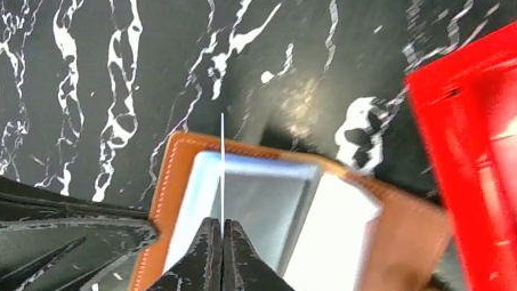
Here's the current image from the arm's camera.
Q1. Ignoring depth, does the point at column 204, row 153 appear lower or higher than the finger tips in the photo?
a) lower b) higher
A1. b)

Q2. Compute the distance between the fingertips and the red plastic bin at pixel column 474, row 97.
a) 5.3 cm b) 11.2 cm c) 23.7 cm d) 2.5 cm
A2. b)

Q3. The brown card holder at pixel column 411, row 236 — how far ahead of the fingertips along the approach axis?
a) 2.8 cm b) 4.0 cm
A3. b)

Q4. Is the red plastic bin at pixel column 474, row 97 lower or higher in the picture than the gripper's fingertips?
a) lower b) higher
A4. b)

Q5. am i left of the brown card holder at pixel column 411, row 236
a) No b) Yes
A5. b)

